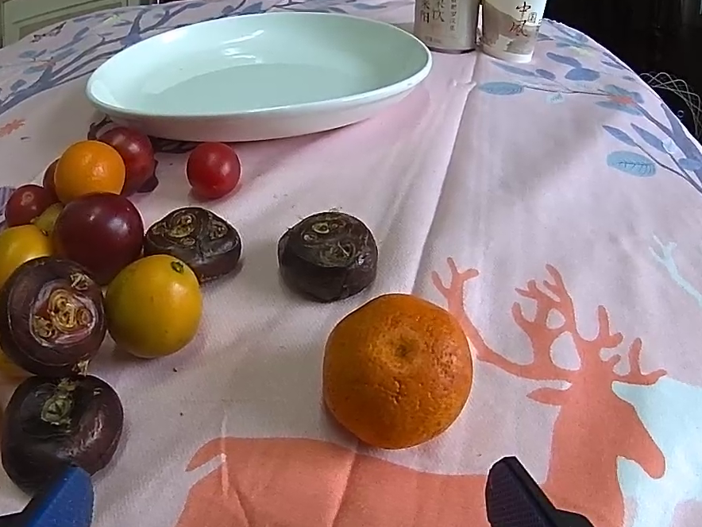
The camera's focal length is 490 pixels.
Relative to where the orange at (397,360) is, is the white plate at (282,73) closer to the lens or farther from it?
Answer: Farther.
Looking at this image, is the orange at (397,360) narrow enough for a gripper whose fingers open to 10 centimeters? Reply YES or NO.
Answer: YES.
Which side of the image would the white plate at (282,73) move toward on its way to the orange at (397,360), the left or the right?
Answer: Right.
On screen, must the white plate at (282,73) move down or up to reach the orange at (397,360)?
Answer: Down.
